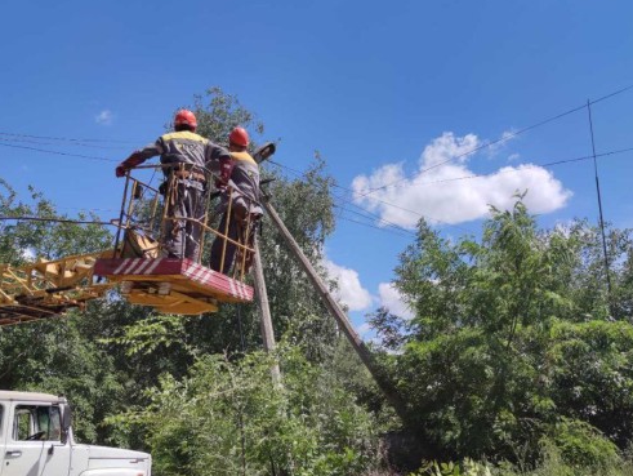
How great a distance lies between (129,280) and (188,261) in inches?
24.3

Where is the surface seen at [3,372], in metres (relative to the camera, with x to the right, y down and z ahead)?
(-7.97, 3.42, 15.90)

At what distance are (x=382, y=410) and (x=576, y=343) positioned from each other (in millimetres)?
4829

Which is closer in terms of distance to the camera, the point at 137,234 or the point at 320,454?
the point at 137,234

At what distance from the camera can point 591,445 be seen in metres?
9.77

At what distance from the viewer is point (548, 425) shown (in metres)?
10.7

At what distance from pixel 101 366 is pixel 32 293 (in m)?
10.3

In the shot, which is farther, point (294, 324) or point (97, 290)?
point (294, 324)

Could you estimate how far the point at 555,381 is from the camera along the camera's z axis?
11594 millimetres

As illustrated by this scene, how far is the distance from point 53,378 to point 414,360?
9.59 metres

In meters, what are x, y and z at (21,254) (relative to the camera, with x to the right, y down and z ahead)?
(-8.17, 0.47, 17.39)

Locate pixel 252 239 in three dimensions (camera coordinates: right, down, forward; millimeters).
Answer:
(-783, 19, 7617)

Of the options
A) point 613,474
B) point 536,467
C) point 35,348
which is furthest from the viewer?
point 35,348

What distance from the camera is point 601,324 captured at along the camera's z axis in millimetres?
10910

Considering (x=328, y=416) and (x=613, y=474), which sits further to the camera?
(x=328, y=416)

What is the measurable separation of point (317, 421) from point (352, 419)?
29.9 inches

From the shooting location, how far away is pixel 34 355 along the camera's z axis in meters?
16.0

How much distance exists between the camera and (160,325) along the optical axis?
33.6ft

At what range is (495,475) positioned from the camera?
8.07 metres

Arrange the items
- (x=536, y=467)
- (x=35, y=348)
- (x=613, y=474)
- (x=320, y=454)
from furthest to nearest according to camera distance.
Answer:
(x=35, y=348) → (x=320, y=454) → (x=536, y=467) → (x=613, y=474)

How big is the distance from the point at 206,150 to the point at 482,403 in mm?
7218

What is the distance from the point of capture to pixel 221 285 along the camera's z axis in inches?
256

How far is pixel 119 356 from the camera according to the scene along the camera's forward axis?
814 inches
